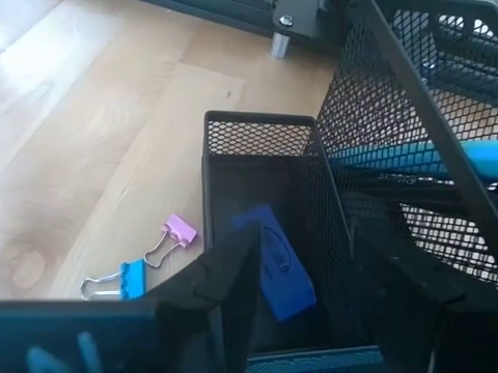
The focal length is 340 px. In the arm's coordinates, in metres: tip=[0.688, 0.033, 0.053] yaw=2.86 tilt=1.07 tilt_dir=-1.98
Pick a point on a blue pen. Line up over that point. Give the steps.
Blue pen: pixel (479, 161)
Spot straight below the gripper: (272, 294)
Offset right in the picture ≈ 0.025 m
Offset up in the picture ≈ -0.005 m (measured in the arm's xy plane; from this camera angle, the point appears above the landing spot)
Picture right, in the arm's axes = (cos(yaw), sin(yaw)) = (cos(2.86), sin(2.86)) = (-0.961, 0.278)
Picture up, in the arm's axes = (-sin(yaw), cos(yaw)) = (-0.278, -0.961)
Move = offset right · picture right + offset up · picture up = 0.025 · (-0.961, 0.278) + (-0.005) · (-0.278, -0.961) = (-0.023, 0.012) m
Goal = tip + move = (0.688, 0.033) + (-0.023, 0.012) = (0.665, 0.045) m
Distance to move = √((-0.023)² + 0.012²) = 0.026 m
Lined up to begin with (within 0.02 m)? 0.026 ≥ 0.02, so no
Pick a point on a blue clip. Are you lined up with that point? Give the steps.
Blue clip: pixel (121, 280)
Spot straight below the gripper: (272, 294)
Offset right in the picture ≈ -0.062 m
Offset up in the picture ≈ 0.002 m
Picture right, in the arm's axes = (cos(yaw), sin(yaw)) = (cos(2.86), sin(2.86)) = (-0.961, 0.278)
Picture up, in the arm's axes = (-sin(yaw), cos(yaw)) = (-0.278, -0.961)
Move = offset right · picture right + offset up · picture up = -0.062 · (-0.961, 0.278) + 0.002 · (-0.278, -0.961) = (0.059, -0.019) m
Goal = tip + move = (0.688, 0.033) + (0.059, -0.019) = (0.747, 0.014) m
Distance to move = √(0.059² + (-0.019)²) = 0.062 m
Lined up (within 0.02 m)? 0.062 ≥ 0.02, so no
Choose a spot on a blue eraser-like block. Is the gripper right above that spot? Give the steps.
Blue eraser-like block: pixel (274, 261)
Spot straight below the gripper: (272, 294)
Offset right in the picture ≈ 0.001 m
Offset up in the picture ≈ 0.014 m
Picture right, in the arm's axes = (cos(yaw), sin(yaw)) = (cos(2.86), sin(2.86)) = (-0.961, 0.278)
Picture up, in the arm's axes = (-sin(yaw), cos(yaw)) = (-0.278, -0.961)
Move = offset right · picture right + offset up · picture up = 0.001 · (-0.961, 0.278) + 0.014 · (-0.278, -0.961) = (-0.005, -0.013) m
Goal = tip + move = (0.688, 0.033) + (-0.005, -0.013) = (0.683, 0.020) m
Distance to move = √((-0.005)² + (-0.013)²) = 0.014 m
Lined up (within 0.02 m)? 0.014 < 0.02, so yes
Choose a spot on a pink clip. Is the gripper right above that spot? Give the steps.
Pink clip: pixel (176, 232)
Spot straight below the gripper: (272, 294)
Offset right in the picture ≈ -0.044 m
Offset up in the picture ≈ 0.026 m
Picture right, in the arm's axes = (cos(yaw), sin(yaw)) = (cos(2.86), sin(2.86)) = (-0.961, 0.278)
Picture up, in the arm's axes = (-sin(yaw), cos(yaw)) = (-0.278, -0.961)
Move = offset right · picture right + offset up · picture up = -0.044 · (-0.961, 0.278) + 0.026 · (-0.278, -0.961) = (0.035, -0.037) m
Goal = tip + move = (0.688, 0.033) + (0.035, -0.037) = (0.723, -0.004) m
Distance to move = √(0.035² + (-0.037)²) = 0.051 m
Lined up (within 0.02 m)? 0.051 ≥ 0.02, so no
